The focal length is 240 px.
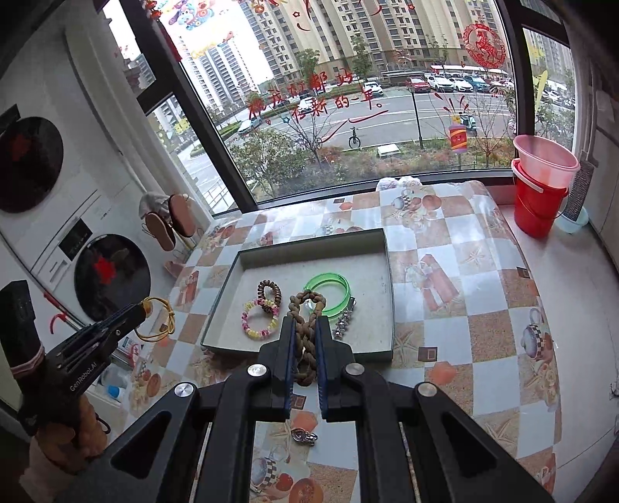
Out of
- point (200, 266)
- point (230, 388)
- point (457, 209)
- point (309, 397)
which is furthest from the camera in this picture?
point (200, 266)

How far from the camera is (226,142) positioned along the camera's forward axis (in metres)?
1.190

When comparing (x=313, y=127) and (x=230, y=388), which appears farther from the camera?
(x=313, y=127)

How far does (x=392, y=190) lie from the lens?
0.489 m

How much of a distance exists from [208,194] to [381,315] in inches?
61.51

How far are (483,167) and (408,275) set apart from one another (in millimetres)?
1190

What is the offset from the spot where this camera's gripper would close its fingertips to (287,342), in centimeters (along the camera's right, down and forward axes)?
(-0.8, -0.4, -3.3)

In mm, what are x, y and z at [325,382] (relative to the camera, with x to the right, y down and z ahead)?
(8, 40, 74)

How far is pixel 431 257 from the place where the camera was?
1.112 feet

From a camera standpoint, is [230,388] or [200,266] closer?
[230,388]

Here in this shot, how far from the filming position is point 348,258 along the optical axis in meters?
0.401

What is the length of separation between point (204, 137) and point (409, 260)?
124.1 cm

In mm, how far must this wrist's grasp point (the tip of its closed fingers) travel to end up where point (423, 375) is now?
200

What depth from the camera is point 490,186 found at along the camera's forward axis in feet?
3.256

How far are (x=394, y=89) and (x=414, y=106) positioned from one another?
0.411 ft

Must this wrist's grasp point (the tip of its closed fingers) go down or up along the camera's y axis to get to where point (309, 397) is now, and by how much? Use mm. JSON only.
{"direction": "down", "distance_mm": 134}

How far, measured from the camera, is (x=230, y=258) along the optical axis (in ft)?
1.756

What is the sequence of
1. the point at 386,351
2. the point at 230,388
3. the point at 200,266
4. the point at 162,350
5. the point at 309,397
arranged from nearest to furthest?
1. the point at 230,388
2. the point at 386,351
3. the point at 309,397
4. the point at 162,350
5. the point at 200,266

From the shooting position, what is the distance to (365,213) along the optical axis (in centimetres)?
47.2

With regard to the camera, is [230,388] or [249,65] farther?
[249,65]

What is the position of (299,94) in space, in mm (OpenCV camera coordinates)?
(-16, -816, 929)

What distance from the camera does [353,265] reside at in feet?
1.274

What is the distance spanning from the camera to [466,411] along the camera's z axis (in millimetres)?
179

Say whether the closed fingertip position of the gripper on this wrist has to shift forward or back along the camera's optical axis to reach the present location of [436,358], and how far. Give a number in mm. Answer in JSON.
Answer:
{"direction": "forward", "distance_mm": 111}

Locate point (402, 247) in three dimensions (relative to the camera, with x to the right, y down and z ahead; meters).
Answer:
(0.168, -0.028, 0.378)

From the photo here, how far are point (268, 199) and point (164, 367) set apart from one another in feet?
4.148

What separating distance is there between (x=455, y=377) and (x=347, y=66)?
1.174 m
